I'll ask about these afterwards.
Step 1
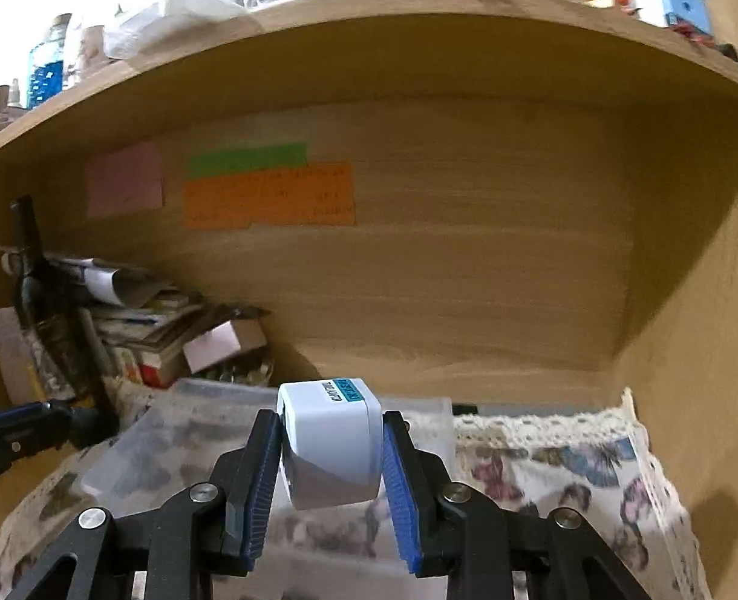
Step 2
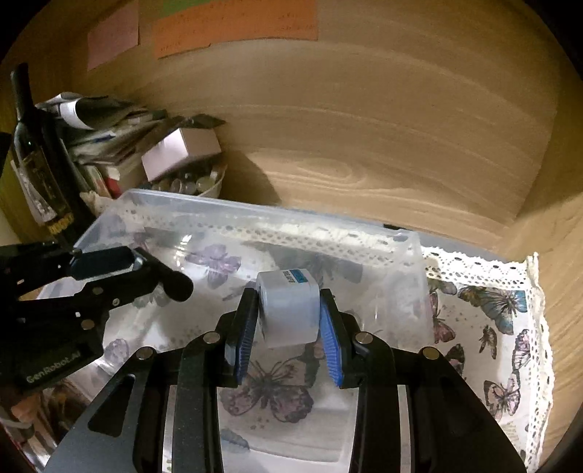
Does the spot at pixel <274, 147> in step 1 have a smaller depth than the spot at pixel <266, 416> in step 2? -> no
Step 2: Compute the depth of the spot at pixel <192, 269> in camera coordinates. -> 0.20 metres
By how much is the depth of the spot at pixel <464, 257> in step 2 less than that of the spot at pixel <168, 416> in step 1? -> 0.11 metres
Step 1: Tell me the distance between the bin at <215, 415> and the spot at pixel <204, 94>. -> 0.31 metres
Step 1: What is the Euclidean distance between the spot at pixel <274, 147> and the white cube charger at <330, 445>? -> 0.34 metres
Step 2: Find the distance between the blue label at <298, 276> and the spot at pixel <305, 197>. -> 0.19 metres
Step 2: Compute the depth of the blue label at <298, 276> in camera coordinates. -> 0.12 metres
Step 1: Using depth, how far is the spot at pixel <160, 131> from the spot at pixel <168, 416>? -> 0.32 metres
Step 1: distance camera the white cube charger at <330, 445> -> 0.10 metres
